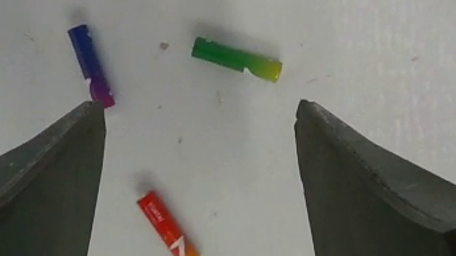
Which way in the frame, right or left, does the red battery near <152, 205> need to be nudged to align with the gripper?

right

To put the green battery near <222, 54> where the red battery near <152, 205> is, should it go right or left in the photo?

left

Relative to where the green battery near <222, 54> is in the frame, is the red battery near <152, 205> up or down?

down

